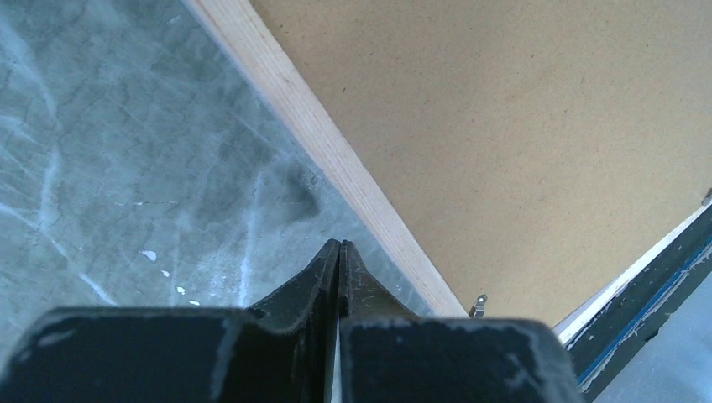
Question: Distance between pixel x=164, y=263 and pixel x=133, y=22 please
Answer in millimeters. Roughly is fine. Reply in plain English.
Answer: Somewhere around 89 mm.

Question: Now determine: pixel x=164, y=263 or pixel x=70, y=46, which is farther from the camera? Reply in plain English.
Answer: Pixel x=164, y=263 is more distant.

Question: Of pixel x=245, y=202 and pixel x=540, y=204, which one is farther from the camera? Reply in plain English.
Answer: Pixel x=540, y=204, it's more distant.

